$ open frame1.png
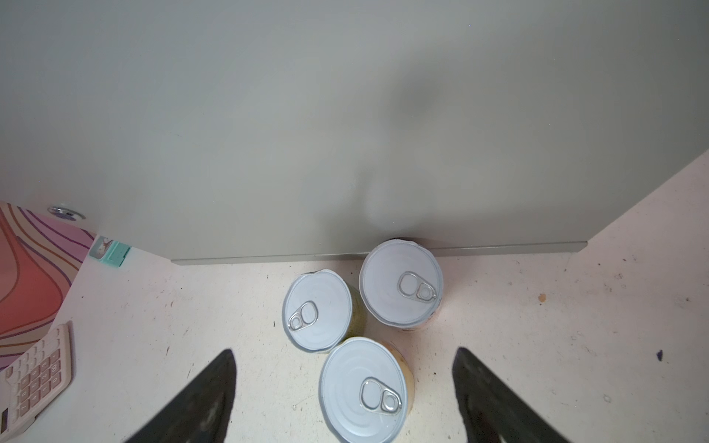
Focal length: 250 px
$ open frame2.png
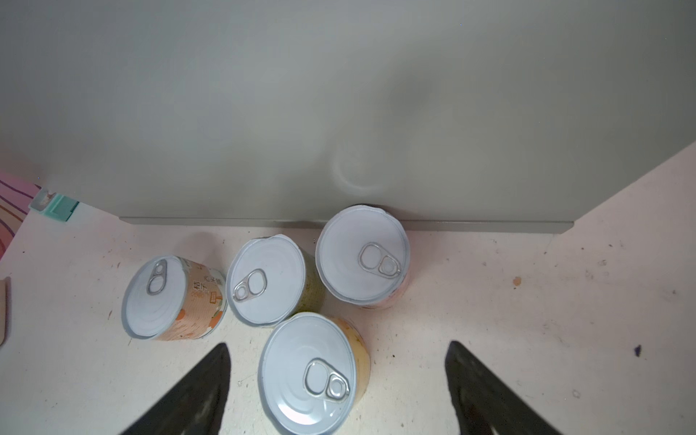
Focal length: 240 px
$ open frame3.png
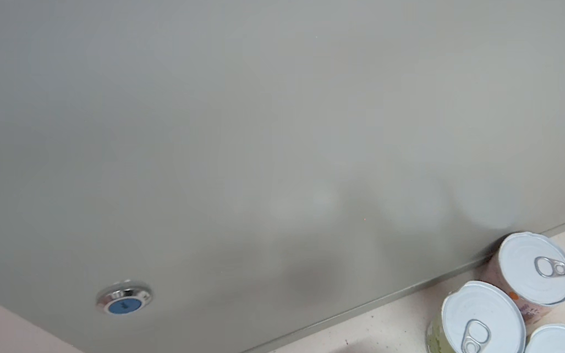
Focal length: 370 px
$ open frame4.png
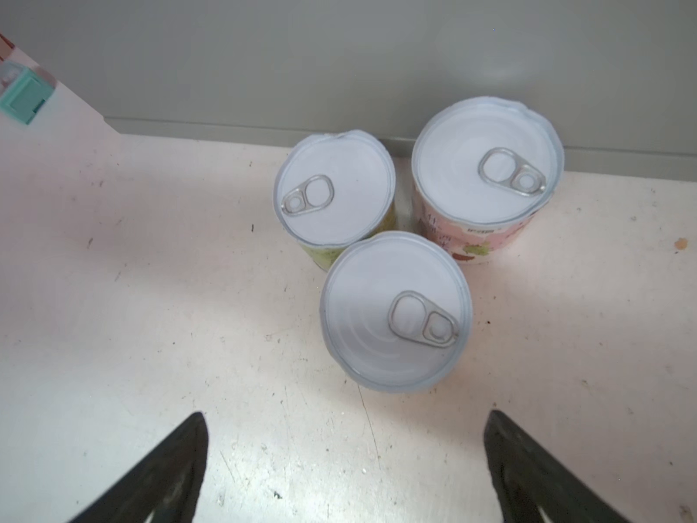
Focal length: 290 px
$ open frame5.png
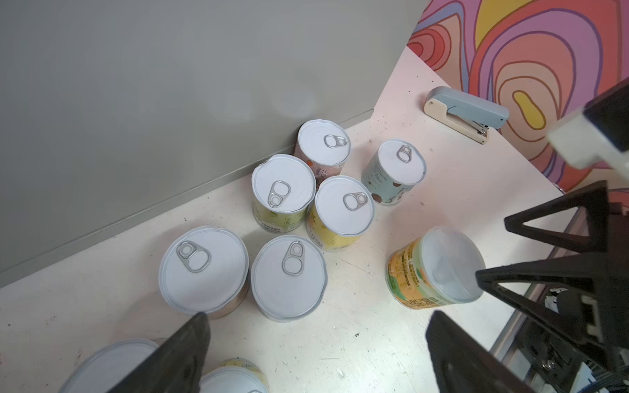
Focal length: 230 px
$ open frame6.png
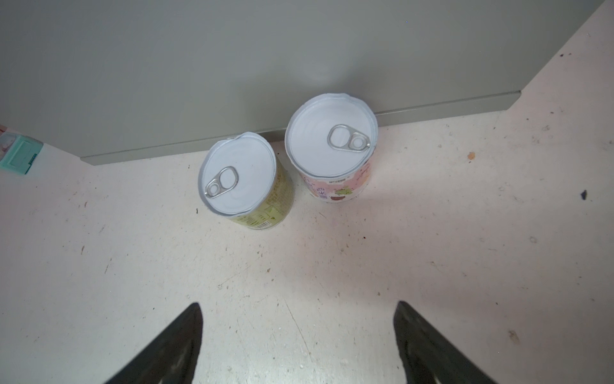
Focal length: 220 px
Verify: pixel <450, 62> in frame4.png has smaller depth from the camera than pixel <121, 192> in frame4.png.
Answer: Yep
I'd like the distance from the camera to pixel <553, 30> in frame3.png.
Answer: Roughly 160 millimeters
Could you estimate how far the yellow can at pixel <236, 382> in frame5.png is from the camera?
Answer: Roughly 182 millimeters
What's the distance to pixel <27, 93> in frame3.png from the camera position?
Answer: Roughly 127 millimeters
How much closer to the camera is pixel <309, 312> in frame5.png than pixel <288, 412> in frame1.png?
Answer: 56 millimeters
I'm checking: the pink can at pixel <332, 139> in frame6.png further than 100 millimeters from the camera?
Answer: Yep
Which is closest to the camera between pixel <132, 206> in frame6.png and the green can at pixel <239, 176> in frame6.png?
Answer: The green can at pixel <239, 176> in frame6.png
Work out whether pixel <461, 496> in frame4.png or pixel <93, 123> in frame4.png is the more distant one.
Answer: Pixel <93, 123> in frame4.png
